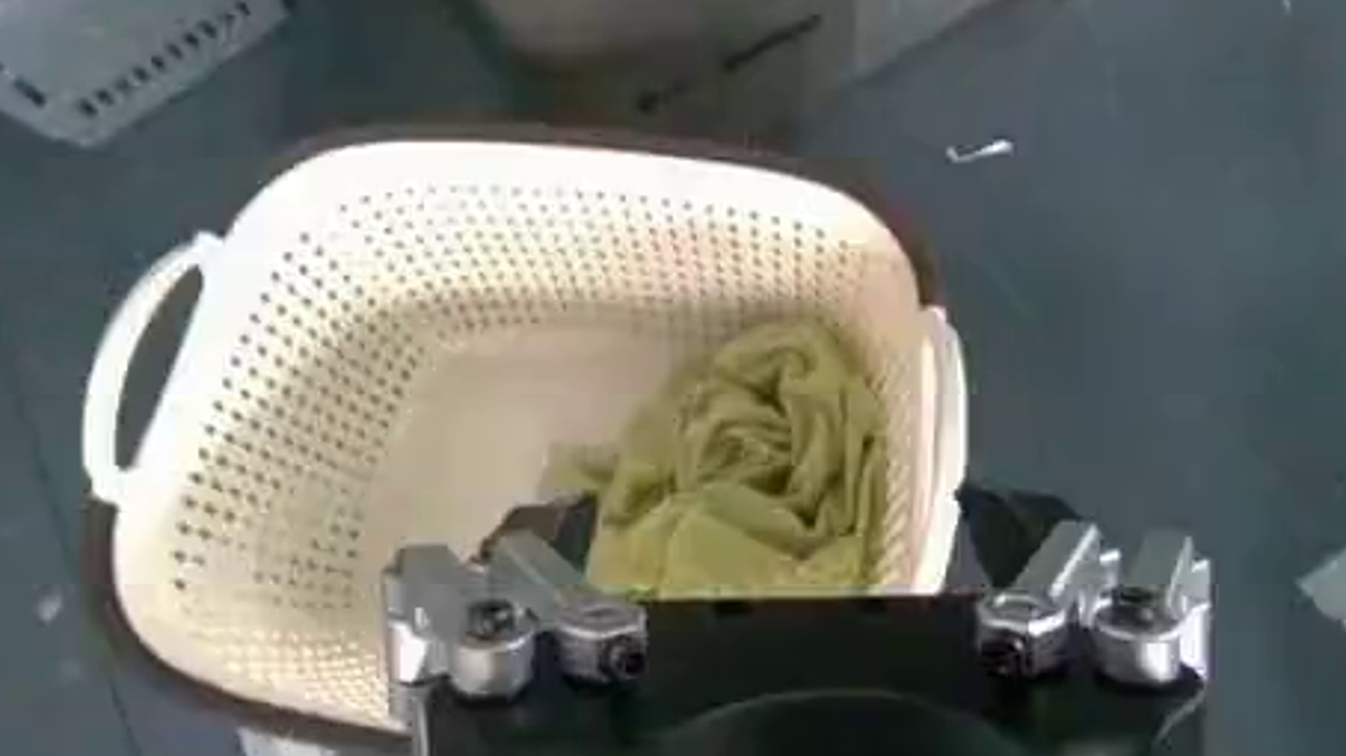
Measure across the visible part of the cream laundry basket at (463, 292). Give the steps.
Physical size ≈ 38.9 cm
Edge pixels: (99, 510), (933, 290)
Apparent size = √((933 − 99)² + (510 − 290)²) = 863 px
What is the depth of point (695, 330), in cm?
64.8
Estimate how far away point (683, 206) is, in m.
0.520
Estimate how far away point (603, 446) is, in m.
0.638
